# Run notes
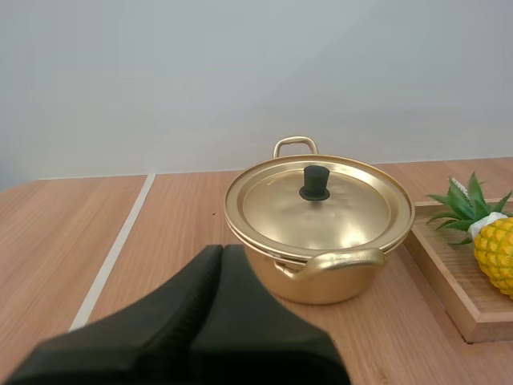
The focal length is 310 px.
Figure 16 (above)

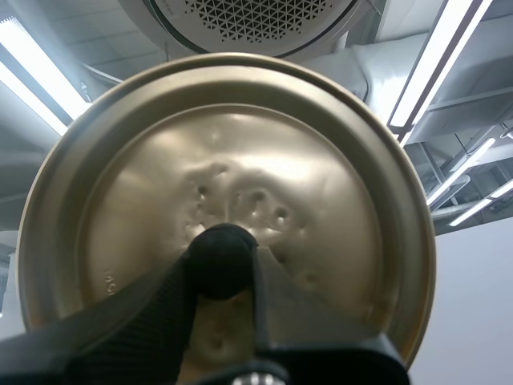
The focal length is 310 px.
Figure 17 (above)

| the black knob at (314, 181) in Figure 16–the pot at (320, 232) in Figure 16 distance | 5cm. |
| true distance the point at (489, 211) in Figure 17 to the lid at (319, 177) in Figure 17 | 580cm. |
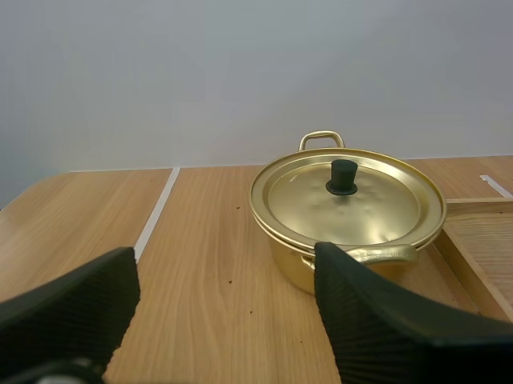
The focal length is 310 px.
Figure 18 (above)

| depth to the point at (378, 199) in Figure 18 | 27cm. |
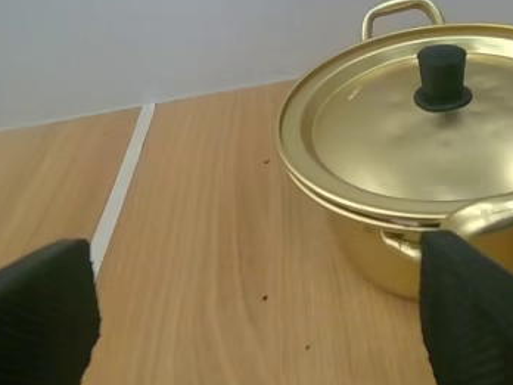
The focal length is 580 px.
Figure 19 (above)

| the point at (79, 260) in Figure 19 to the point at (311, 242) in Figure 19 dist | 22cm. |
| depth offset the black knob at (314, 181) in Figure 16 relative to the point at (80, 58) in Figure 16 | -13cm. |
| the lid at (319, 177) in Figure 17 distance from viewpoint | 14cm. |
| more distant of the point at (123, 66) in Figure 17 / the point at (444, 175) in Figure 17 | The point at (444, 175) in Figure 17. |
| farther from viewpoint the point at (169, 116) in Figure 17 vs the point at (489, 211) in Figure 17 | The point at (489, 211) in Figure 17. |
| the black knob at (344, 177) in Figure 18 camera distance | 27cm. |
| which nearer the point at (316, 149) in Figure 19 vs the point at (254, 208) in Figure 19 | The point at (316, 149) in Figure 19. |
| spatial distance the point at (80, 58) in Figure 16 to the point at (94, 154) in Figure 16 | 14cm. |
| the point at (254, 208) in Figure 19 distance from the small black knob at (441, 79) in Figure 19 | 15cm. |
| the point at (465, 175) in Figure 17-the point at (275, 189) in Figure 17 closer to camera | The point at (275, 189) in Figure 17. |
